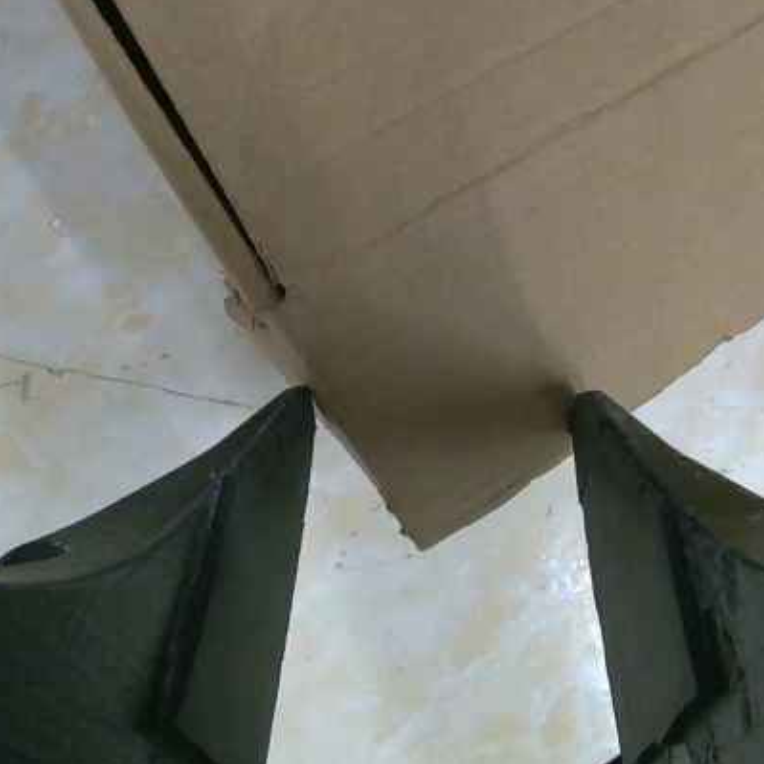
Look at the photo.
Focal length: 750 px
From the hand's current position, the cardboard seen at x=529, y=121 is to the right.
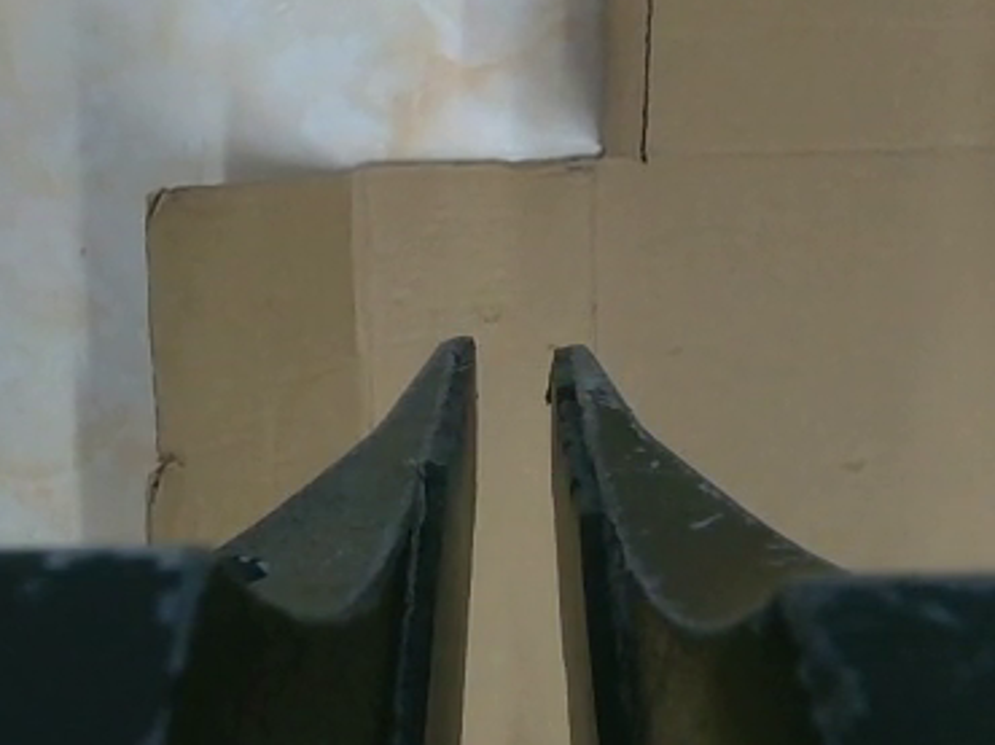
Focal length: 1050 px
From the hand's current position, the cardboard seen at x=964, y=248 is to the right.
